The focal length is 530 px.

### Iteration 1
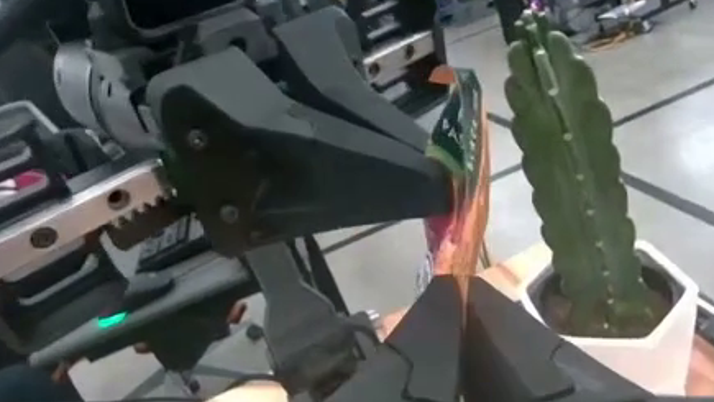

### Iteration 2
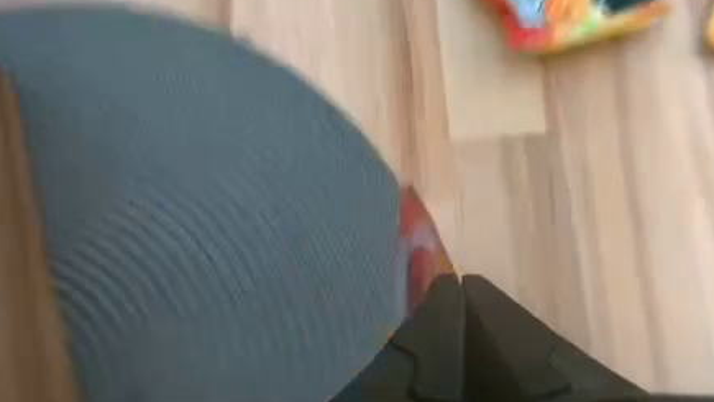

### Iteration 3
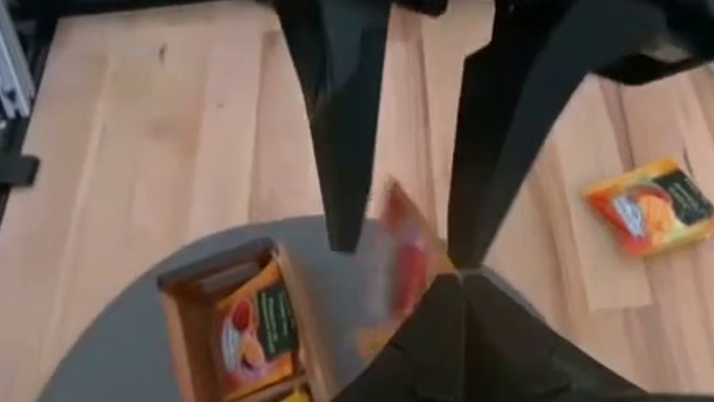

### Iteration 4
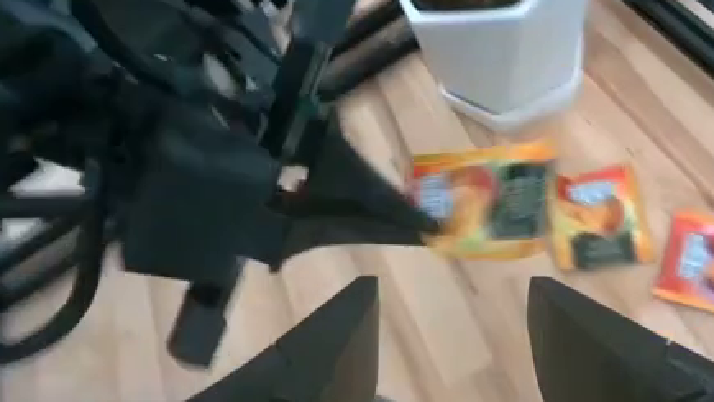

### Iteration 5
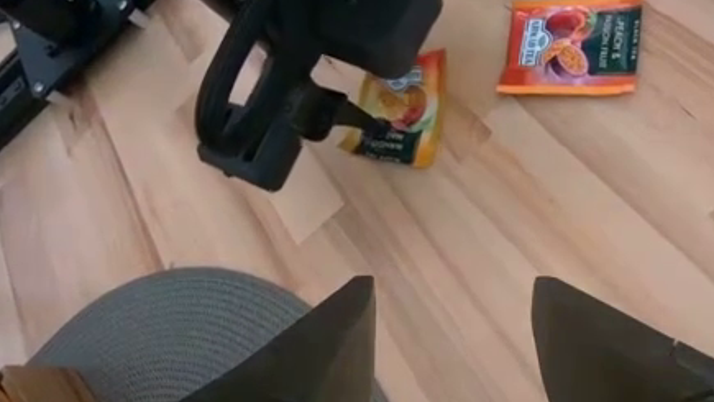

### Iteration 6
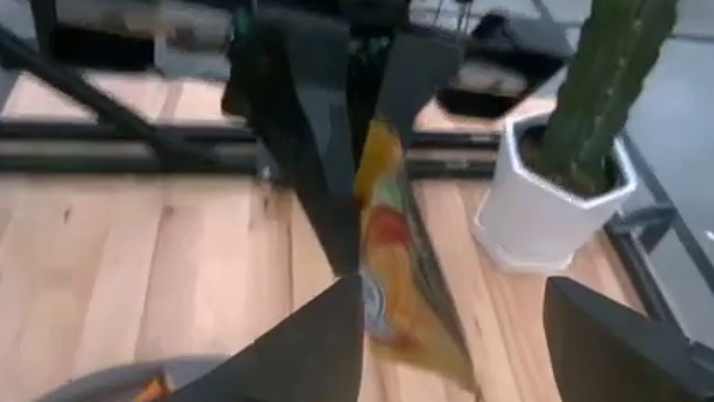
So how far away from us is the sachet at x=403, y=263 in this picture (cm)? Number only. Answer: 14.0
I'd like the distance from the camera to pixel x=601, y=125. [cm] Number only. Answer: 46.0
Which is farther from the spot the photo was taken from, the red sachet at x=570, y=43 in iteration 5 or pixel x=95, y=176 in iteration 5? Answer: pixel x=95, y=176 in iteration 5
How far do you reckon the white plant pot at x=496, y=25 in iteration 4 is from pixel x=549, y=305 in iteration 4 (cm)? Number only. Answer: 28.3
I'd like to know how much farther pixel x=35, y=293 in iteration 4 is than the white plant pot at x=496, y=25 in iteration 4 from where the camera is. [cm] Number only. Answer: 28.5
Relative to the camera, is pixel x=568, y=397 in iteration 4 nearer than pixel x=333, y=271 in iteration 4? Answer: yes
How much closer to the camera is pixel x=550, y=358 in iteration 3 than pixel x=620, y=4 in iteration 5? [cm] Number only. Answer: 22.4
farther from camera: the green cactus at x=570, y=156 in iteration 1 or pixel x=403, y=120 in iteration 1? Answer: green cactus at x=570, y=156 in iteration 1
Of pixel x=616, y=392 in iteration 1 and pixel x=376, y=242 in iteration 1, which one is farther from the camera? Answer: pixel x=376, y=242 in iteration 1
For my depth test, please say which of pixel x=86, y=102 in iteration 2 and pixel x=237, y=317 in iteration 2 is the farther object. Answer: pixel x=86, y=102 in iteration 2
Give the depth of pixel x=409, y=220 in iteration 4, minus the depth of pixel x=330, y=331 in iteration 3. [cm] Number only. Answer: -10.9
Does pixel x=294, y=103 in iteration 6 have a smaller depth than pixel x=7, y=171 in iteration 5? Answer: yes
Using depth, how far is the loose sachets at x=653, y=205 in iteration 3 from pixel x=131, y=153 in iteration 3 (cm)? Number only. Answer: 39.5
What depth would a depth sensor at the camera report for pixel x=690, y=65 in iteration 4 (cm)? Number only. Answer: 39.9
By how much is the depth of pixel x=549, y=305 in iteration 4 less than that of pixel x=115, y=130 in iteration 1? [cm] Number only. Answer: 9.7
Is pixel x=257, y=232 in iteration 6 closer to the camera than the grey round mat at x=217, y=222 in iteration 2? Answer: no
